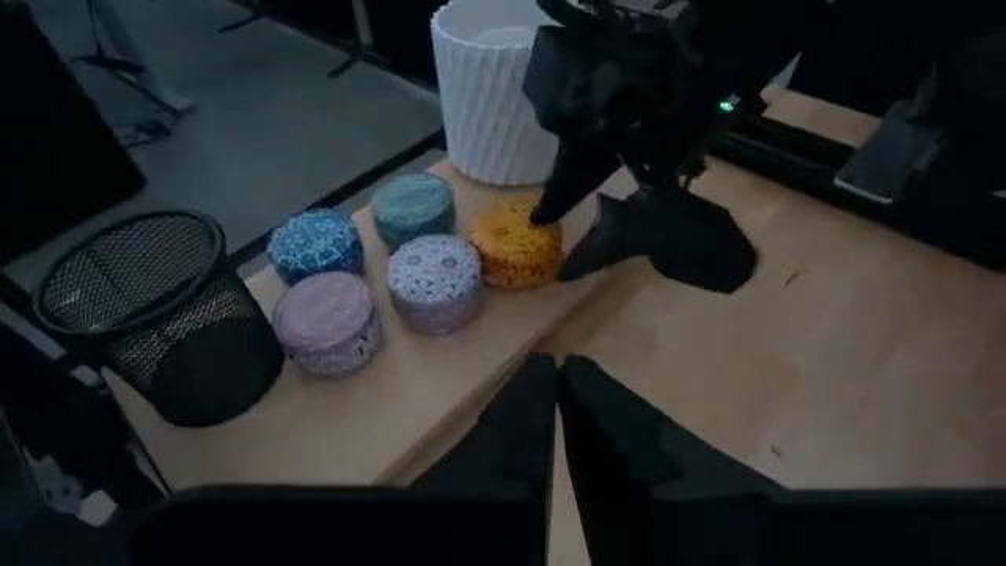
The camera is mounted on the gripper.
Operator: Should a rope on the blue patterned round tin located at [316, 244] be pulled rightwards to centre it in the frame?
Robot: Yes
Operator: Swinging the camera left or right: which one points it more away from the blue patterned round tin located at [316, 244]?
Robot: Right
